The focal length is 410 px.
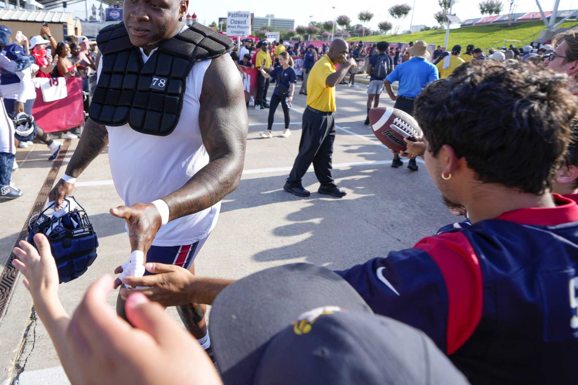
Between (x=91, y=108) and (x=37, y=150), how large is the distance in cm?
600

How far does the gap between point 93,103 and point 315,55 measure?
16.6 metres

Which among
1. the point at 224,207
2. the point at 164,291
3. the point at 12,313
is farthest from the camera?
the point at 224,207

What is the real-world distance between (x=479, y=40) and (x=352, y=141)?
36171 millimetres

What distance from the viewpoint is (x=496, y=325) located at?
0.89m

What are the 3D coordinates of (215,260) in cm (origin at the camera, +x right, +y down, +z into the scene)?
(-69, 63, 385)

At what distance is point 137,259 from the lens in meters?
1.23

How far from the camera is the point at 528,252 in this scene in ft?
3.06

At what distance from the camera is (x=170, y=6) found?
189cm

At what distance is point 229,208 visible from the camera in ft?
16.7

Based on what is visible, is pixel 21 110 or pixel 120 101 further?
pixel 21 110

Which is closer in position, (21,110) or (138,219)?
(138,219)

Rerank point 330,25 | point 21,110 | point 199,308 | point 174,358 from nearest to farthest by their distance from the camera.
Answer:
point 174,358 → point 199,308 → point 21,110 → point 330,25

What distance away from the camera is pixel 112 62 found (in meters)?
2.09

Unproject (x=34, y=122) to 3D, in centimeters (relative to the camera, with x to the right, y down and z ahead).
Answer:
(-377, -104, 586)

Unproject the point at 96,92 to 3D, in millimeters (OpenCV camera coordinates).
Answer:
(-1009, -521, 2084)

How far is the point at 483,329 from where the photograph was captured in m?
0.89

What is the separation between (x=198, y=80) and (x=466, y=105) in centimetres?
127

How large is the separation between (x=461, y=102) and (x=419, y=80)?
19.7ft

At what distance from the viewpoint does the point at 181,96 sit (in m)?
1.87

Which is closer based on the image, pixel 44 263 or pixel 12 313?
pixel 44 263

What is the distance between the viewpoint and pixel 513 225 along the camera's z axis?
3.27 ft

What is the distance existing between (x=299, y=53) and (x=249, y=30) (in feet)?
44.5
